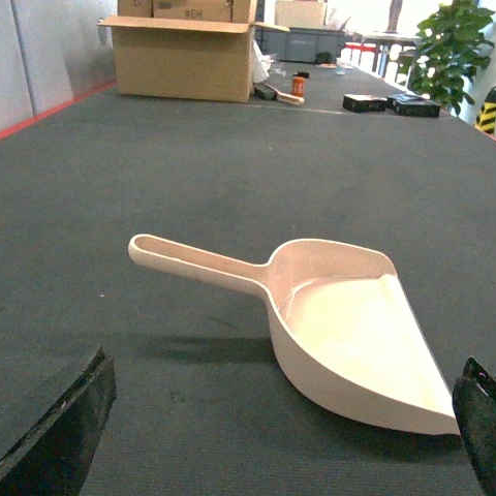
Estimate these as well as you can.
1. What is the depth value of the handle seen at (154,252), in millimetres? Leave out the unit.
375
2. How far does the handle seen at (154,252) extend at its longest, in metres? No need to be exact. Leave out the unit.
0.12
